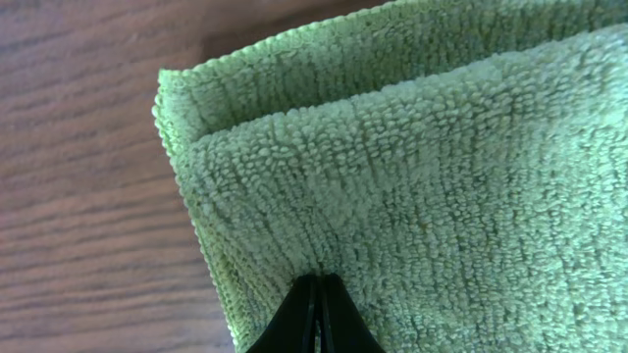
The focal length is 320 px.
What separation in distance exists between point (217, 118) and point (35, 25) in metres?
0.07

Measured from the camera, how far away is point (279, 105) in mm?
83

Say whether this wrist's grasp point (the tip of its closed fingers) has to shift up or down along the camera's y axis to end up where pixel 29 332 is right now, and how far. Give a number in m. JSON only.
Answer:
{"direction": "down", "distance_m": 0.025}

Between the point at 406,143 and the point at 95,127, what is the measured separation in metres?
0.10

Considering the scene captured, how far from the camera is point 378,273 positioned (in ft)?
0.28

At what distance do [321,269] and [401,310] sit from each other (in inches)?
0.99

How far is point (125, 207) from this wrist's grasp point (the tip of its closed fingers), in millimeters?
66

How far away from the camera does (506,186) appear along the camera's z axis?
7.5 centimetres

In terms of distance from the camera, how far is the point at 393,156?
0.242 ft

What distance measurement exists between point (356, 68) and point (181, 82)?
0.144ft

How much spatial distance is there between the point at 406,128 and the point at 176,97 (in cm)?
5.7

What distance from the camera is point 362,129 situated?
0.239ft

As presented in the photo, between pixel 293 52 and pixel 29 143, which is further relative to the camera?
pixel 29 143

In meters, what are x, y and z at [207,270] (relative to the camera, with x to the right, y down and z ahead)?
(-0.035, 0.030, 0.102)

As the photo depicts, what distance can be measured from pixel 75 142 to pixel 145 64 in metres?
0.04

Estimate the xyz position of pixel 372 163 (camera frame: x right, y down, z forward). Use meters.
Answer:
(0.013, -0.003, 0.075)

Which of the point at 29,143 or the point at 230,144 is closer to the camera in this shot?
the point at 230,144

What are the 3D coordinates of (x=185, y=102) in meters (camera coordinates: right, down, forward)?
(-0.033, -0.019, 0.080)

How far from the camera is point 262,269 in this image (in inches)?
3.33

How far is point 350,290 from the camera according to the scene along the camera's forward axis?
8.7 cm

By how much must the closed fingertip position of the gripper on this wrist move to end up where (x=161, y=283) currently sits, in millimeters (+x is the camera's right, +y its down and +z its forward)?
(-51, 2, 10)

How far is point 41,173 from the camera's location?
10.6cm

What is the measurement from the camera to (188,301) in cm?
10.5

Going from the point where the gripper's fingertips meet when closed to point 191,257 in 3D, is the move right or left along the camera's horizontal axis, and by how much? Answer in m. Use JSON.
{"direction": "left", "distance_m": 0.039}
